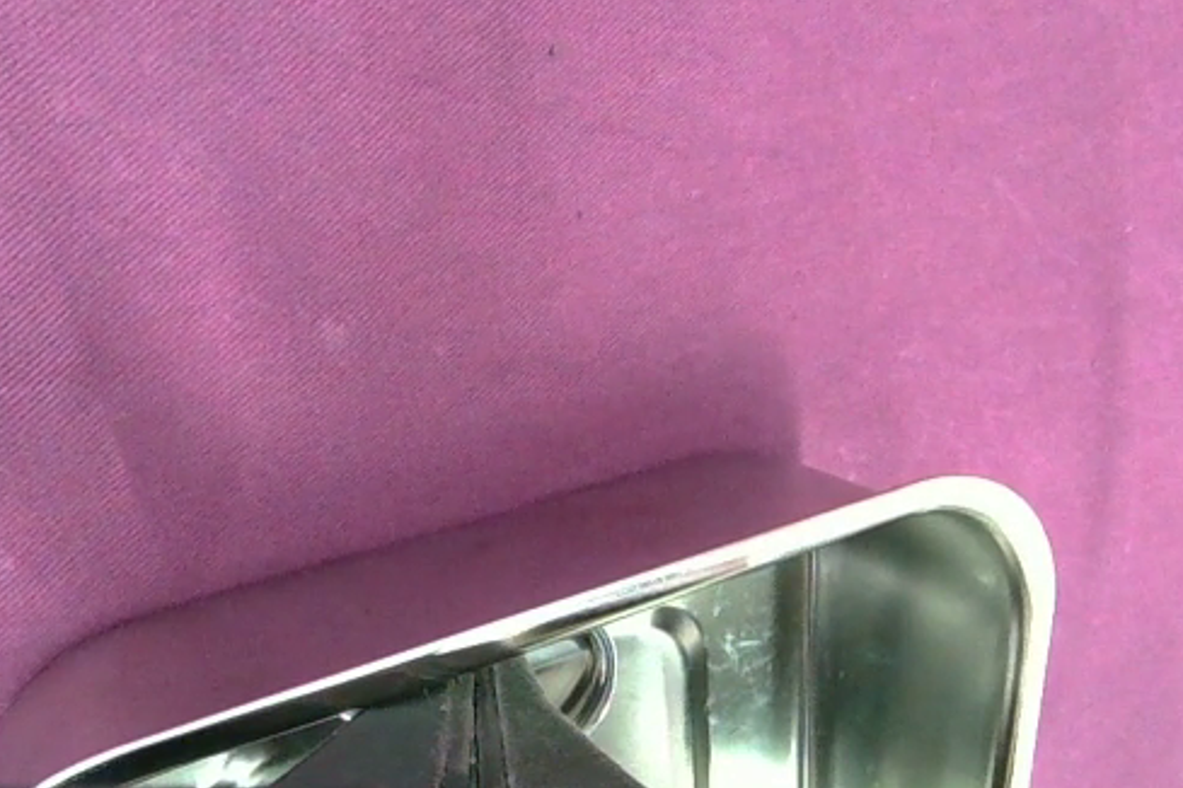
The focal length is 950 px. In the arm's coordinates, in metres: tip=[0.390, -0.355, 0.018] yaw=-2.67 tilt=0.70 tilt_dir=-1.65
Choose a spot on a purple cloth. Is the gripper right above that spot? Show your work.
Purple cloth: pixel (141, 271)
Where the gripper would land: (464, 631)
Error right in the picture ≈ -0.046 m
Error up in the picture ≈ 0.056 m
Picture right, in the arm's axes = (cos(yaw), sin(yaw)) = (cos(-2.67), sin(-2.67)) = (-0.891, -0.454)
Picture up, in the arm's axes = (-sin(yaw), cos(yaw)) = (0.454, -0.891)
Move = error right · picture right + error up · picture up = -0.046 · (-0.891, -0.454) + 0.056 · (0.454, -0.891) = (0.066, -0.029) m
Goal = tip + move = (0.390, -0.355) + (0.066, -0.029) = (0.456, -0.384) m
Length of the move = √(0.066² + (-0.029)²) = 0.072 m
Lined up (within 0.02 m)? 0.072 ≥ 0.02, so no
